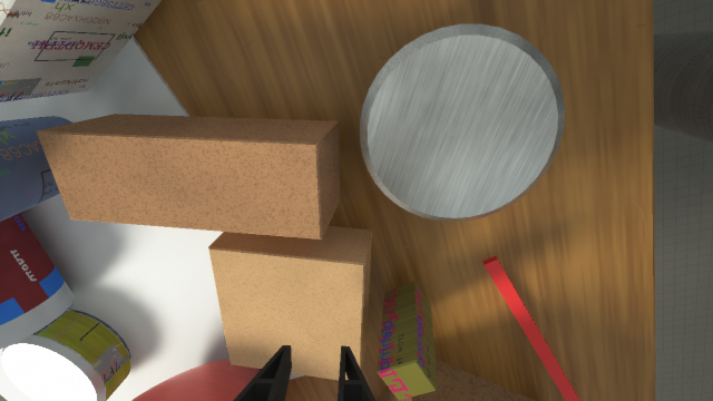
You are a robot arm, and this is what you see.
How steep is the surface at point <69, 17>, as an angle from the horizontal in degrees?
90
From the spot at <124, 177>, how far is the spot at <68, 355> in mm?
181
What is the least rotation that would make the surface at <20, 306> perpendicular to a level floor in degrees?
21
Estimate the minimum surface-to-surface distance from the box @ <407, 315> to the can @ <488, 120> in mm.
60
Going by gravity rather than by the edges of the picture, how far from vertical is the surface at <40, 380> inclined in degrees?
90
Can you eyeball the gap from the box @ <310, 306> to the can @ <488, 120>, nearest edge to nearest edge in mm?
34
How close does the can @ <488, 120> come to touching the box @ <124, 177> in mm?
15
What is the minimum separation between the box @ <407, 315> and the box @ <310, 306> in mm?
10
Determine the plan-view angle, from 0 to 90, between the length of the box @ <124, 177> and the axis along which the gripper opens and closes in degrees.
1
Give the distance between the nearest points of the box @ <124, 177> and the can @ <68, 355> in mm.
135
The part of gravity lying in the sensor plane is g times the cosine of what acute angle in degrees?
64
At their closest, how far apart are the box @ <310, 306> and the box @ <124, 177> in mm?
17
